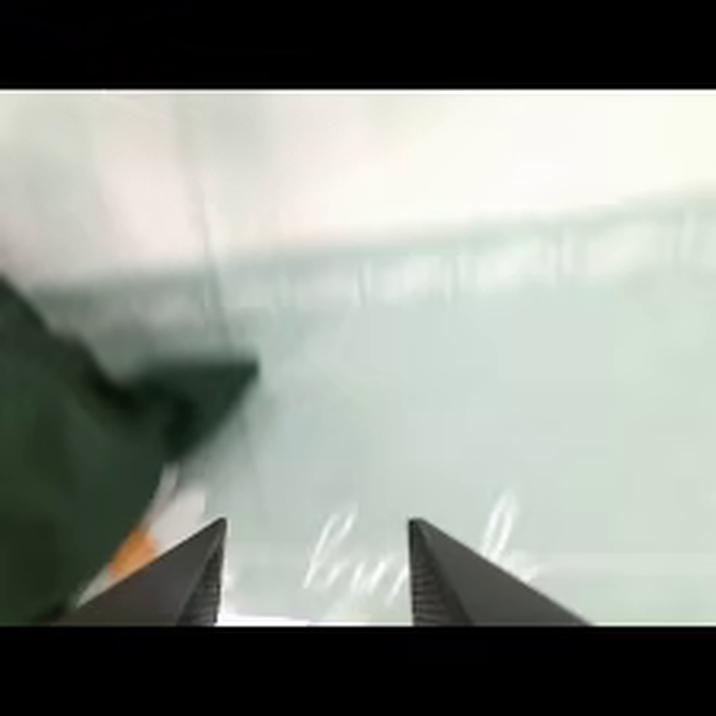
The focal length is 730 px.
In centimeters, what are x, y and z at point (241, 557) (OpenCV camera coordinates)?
(-3.3, 7.5, 34.4)

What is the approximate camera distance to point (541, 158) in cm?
24.6

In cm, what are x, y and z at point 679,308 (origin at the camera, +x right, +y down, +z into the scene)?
(12.1, -2.9, 24.2)

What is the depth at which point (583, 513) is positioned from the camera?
27.4cm

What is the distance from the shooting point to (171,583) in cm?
14.9

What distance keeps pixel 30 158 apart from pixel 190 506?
6.80 inches

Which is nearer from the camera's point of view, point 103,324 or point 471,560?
point 471,560

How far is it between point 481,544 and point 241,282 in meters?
0.143

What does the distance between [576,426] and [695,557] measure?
2.43 inches

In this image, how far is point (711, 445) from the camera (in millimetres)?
250

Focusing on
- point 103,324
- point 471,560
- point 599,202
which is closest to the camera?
point 471,560

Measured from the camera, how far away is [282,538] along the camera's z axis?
331mm

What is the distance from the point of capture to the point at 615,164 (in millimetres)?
238

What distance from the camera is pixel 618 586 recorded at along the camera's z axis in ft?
0.905

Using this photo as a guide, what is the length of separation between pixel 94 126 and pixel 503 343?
19.0cm

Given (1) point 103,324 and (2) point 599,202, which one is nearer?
(2) point 599,202

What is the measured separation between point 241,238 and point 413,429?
10.3cm

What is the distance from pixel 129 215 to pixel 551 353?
181mm

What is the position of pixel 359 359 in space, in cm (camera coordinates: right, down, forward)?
(1.9, -1.5, 28.9)

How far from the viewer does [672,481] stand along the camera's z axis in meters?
0.258

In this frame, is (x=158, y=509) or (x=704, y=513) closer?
(x=704, y=513)

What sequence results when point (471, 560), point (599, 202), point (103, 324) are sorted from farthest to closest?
point (103, 324), point (599, 202), point (471, 560)

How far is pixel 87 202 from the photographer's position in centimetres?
31.8
